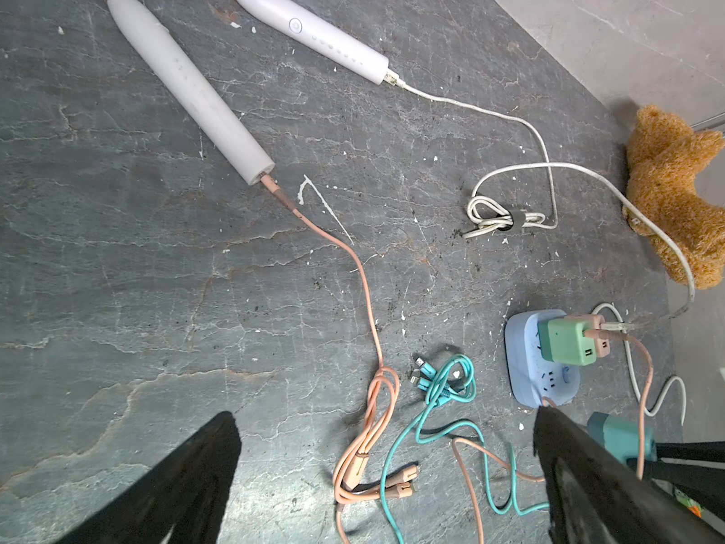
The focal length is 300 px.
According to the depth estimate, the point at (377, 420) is 10.3 inches from the camera.
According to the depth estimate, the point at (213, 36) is 9.6 inches from the camera.
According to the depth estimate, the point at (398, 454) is 10.5 inches from the camera.
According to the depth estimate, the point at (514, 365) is 12.9 inches from the camera.
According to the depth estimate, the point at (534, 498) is 13.0 inches from the camera.
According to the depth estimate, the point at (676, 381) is 21.2 inches from the camera.
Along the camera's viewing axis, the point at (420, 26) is 13.7 inches out.
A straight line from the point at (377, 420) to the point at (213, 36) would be 12.6 inches long.
